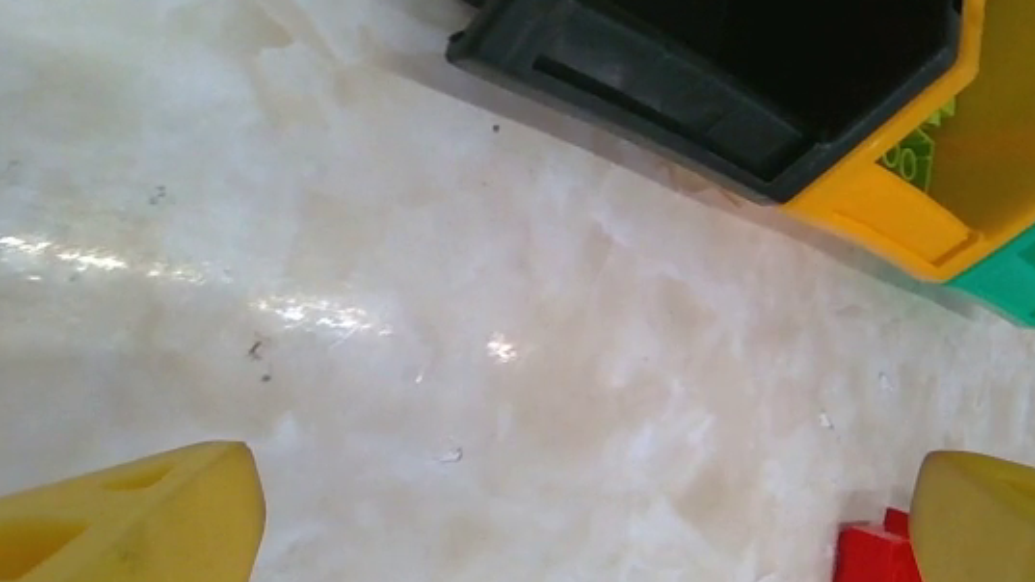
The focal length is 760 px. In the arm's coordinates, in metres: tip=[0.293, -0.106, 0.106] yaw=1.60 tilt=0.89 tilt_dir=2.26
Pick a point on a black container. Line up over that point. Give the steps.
Black container: at (758, 66)
Where the gripper would land: (281, 380)
Offset right in the picture ~ 0.140 m
Offset up in the picture ~ 0.087 m
Picture right, in the arm's axes = (cos(yaw), sin(yaw)) = (cos(1.60), sin(1.60)) = (-0.029, 1.000)
Picture up, in the arm's axes = (-sin(yaw), cos(yaw)) = (-1.000, -0.029)
Move = offset right * picture right + offset up * picture up = 0.140 * (-0.029, 1.000) + 0.087 * (-1.000, -0.029) = (-0.091, 0.137) m
Goal = tip + move = (0.293, -0.106) + (-0.091, 0.137) = (0.202, 0.031) m
Length of the move = sqrt((-0.091)**2 + 0.137**2) = 0.164 m
Already lined up (within 0.02 m)? 0.164 >= 0.02, so no
